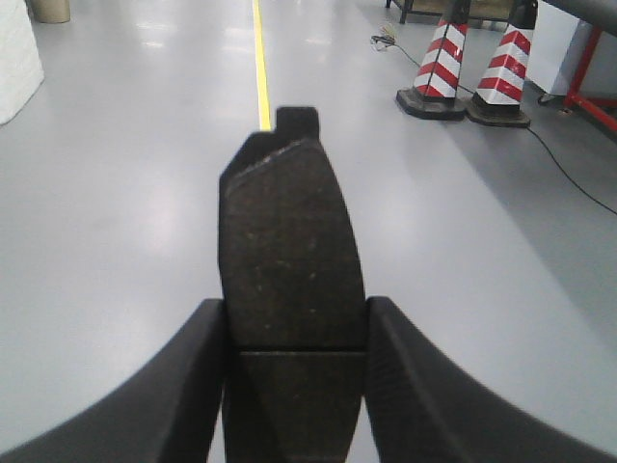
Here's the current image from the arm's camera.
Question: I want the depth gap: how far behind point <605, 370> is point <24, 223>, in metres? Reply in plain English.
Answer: Depth difference is 0.26 metres.

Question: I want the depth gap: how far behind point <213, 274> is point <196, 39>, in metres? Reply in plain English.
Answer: Depth difference is 1.97 metres.

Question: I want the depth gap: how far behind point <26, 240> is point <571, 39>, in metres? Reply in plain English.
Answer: Depth difference is 1.23 metres.

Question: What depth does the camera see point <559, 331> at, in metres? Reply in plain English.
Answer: I'd estimate 1.50 metres.

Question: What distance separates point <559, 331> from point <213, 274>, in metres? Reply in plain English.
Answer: My estimate is 1.10 metres.

